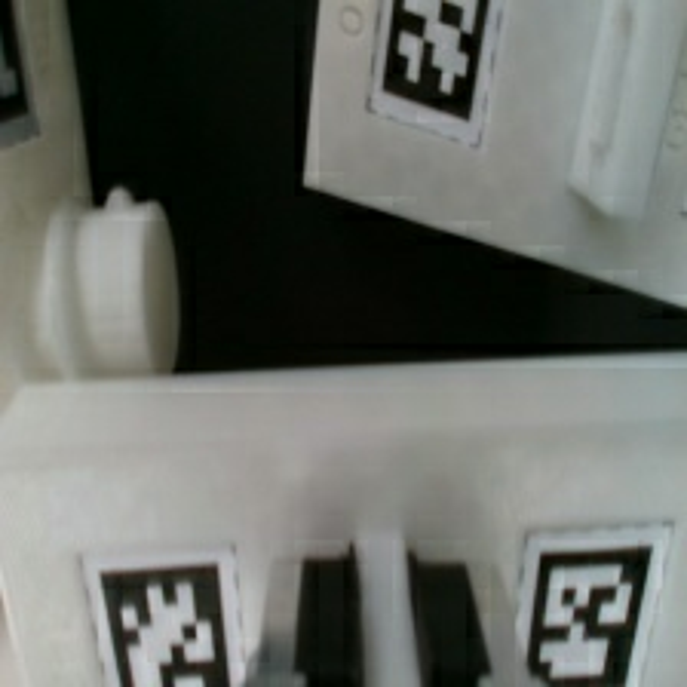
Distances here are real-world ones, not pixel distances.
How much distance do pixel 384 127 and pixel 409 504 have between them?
2.27 inches

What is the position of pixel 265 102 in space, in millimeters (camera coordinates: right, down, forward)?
(-20, -32, 116)

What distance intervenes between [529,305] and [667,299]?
3.2cm

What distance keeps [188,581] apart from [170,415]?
15 mm

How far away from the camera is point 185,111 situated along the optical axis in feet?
0.379

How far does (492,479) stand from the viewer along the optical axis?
0.070m

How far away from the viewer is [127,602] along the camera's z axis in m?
0.072

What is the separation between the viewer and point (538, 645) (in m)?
0.078

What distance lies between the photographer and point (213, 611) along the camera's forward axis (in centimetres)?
7.3

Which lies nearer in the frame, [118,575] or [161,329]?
[118,575]

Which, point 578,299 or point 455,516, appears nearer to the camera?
point 455,516

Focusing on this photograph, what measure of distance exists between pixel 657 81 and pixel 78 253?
0.355 ft

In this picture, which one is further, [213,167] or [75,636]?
[213,167]

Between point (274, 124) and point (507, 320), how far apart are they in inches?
2.63

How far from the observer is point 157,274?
0.297ft

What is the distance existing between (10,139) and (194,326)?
48mm

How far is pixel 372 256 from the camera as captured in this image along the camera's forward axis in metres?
0.124

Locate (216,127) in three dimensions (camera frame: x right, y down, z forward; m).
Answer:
(-0.032, -0.029, 0.117)

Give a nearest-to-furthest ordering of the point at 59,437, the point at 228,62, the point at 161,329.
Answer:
the point at 59,437, the point at 161,329, the point at 228,62

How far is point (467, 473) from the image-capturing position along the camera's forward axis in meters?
0.069

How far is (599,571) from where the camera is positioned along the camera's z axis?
2.93 inches

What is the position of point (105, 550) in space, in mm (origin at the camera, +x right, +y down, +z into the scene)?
(-35, 17, 69)

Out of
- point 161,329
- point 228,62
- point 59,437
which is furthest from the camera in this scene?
point 228,62
